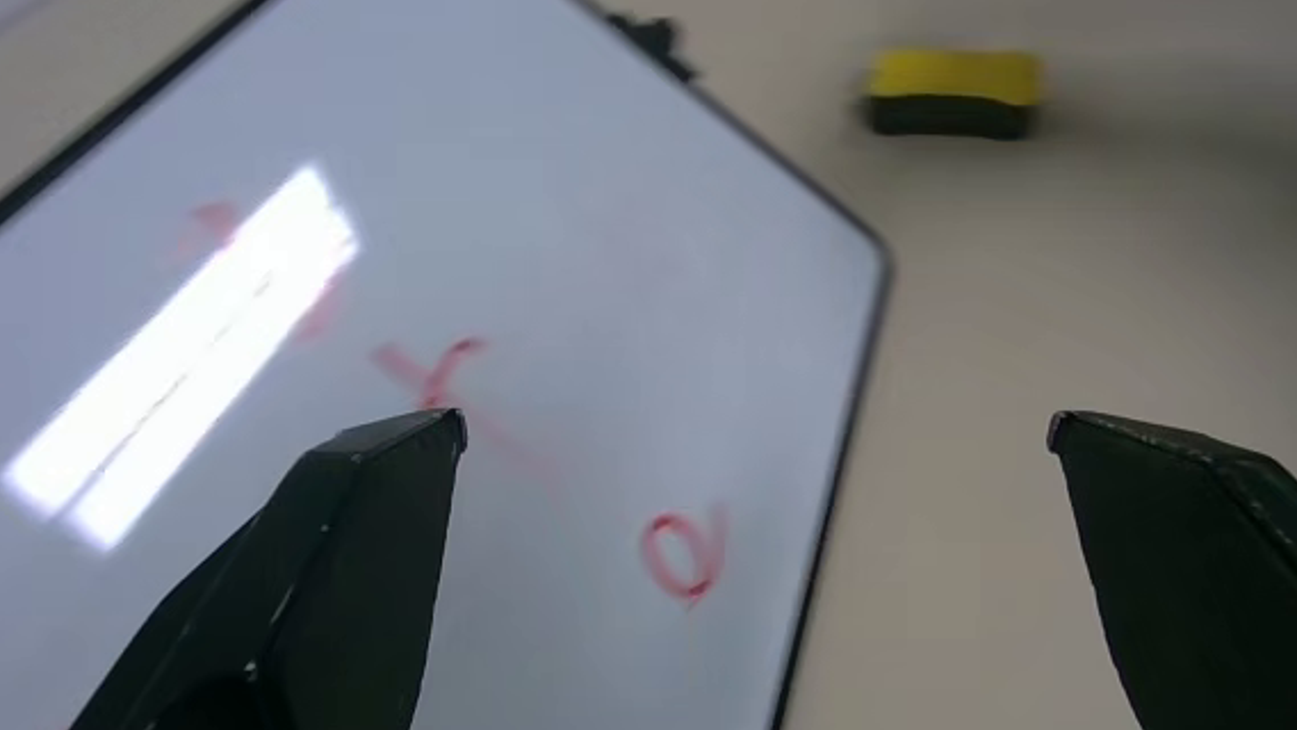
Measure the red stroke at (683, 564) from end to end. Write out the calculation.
Actual size ≈ 2.3 cm
Edge pixels: (683, 516), (683, 601)
Apparent size = 601 − 516 = 85 px
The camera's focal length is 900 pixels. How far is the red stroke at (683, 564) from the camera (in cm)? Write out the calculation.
Depth = focal length × actual size ÷ apparent size = 900 × 2.3 ÷ 85 = 24.4 cm
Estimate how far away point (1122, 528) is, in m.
0.090
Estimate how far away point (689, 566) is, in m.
0.252
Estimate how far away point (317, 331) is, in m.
0.214
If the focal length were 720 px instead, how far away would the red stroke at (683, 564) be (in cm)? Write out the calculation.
Depth = focal length × actual size ÷ apparent size = 720 × 2.3 ÷ 85 = 19.5 cm
